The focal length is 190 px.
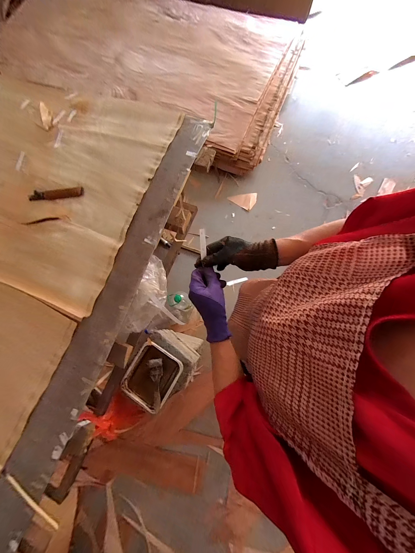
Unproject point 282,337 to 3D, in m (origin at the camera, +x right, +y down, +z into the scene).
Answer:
(0.085, 0.070, 0.220)

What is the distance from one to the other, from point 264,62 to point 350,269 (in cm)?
212.0

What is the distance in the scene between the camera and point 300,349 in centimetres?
19.8

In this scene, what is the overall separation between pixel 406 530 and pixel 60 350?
1.934ft

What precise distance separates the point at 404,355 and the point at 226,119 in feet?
5.627

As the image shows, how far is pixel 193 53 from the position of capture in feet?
5.071

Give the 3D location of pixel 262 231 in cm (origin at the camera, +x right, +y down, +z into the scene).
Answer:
(41.2, -33.7, 144.1)

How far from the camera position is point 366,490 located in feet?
0.423

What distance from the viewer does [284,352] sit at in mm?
214

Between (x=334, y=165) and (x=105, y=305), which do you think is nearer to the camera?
(x=105, y=305)

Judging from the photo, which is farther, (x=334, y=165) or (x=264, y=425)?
(x=334, y=165)

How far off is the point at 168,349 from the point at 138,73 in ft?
6.880

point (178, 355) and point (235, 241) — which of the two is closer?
point (235, 241)

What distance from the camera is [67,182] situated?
0.542m

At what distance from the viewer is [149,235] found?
1.638 ft

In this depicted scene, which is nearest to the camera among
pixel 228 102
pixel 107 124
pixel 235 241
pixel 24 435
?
pixel 235 241

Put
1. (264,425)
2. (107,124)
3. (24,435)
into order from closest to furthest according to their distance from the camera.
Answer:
(264,425), (24,435), (107,124)

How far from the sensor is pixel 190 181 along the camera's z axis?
146.6 cm

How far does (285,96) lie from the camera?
1.609 m

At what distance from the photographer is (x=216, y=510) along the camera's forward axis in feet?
3.728

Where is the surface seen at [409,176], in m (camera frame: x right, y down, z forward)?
(1.530, -0.756, 1.467)

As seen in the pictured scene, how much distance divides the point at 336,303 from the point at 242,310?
0.434 meters

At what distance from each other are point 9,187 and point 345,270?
84.0 cm
